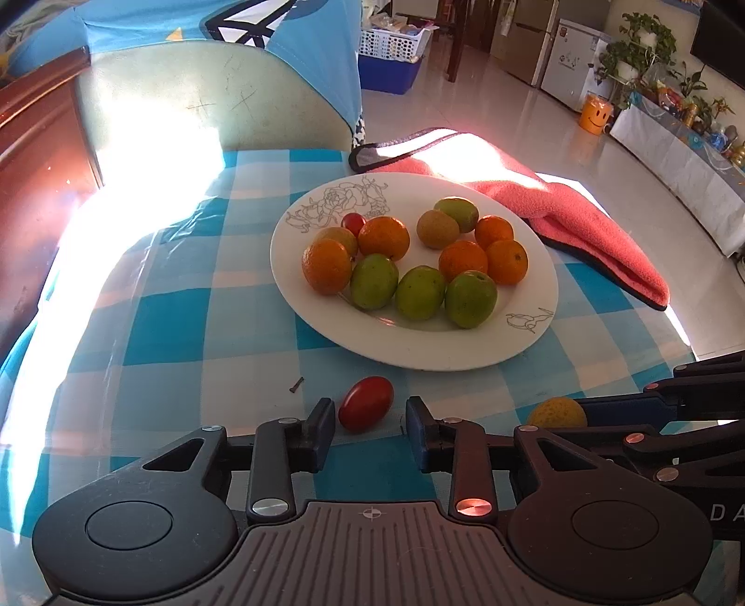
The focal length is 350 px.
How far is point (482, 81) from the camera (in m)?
2.005
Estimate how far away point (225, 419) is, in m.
0.165
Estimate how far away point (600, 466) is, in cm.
6.7
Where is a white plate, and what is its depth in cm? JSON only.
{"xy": [381, 335], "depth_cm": 19.2}
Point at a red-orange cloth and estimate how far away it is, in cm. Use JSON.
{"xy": [567, 222], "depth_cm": 26.3}
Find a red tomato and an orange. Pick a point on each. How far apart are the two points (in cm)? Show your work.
Red tomato: pixel (368, 400), depth ≈ 16.3 cm
Orange: pixel (327, 264), depth ≈ 19.1 cm
Gap across the image ≈ 7.4 cm
Depth gap = 19.1 - 16.3 = 2.8 cm
Total distance = √(gap across the image² + depth gap²) = √(7.4² + 2.8²) = 7.9 cm
